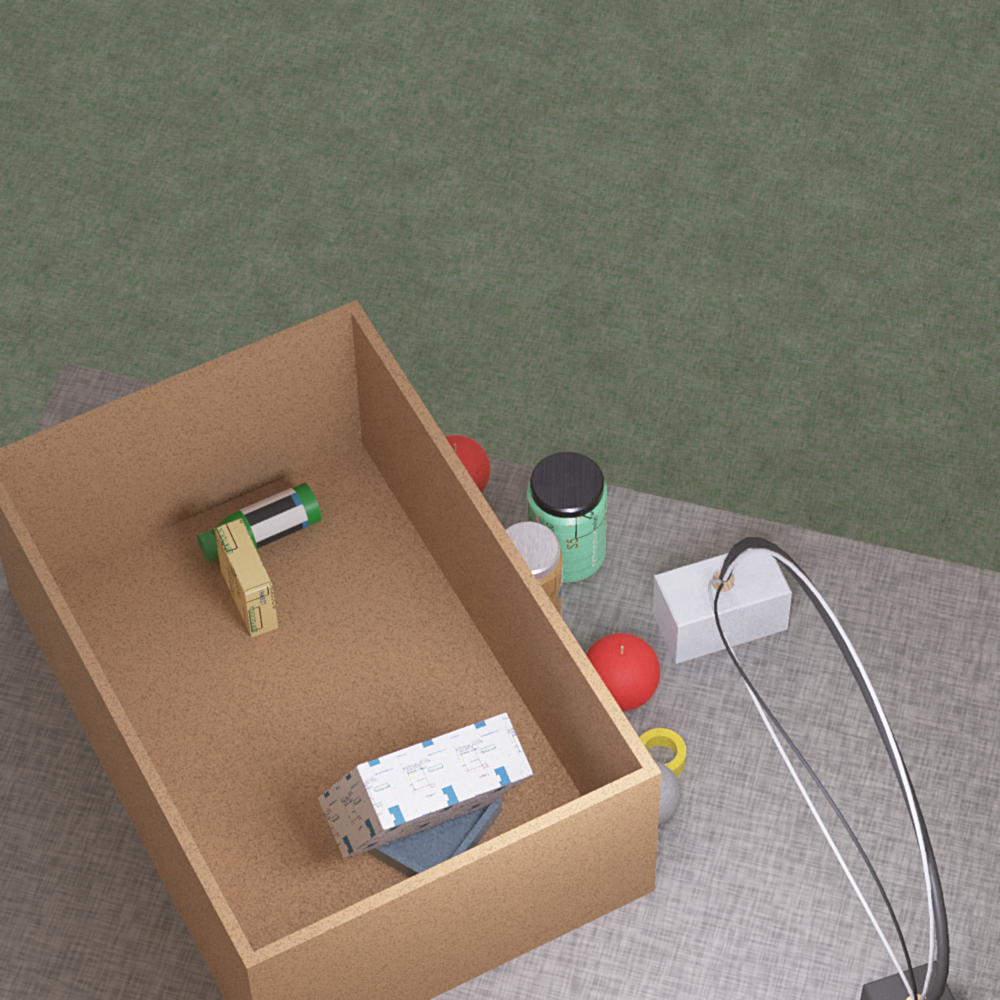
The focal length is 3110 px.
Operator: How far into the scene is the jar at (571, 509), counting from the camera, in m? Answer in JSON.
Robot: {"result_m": 3.0}
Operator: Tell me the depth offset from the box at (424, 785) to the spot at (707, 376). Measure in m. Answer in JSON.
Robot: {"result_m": 1.3}
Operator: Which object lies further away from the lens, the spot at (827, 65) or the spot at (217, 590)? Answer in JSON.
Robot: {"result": "spot at (827, 65)"}
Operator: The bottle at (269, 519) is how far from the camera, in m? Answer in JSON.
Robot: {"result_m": 3.1}
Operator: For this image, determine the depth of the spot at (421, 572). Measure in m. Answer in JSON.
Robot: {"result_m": 3.1}
